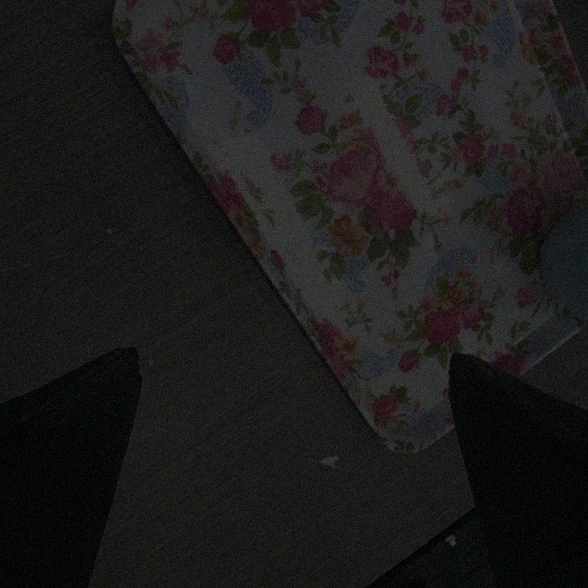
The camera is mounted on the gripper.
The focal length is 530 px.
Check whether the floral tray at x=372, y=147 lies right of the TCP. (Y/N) Y.
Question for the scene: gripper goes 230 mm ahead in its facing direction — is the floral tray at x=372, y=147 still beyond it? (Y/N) N.
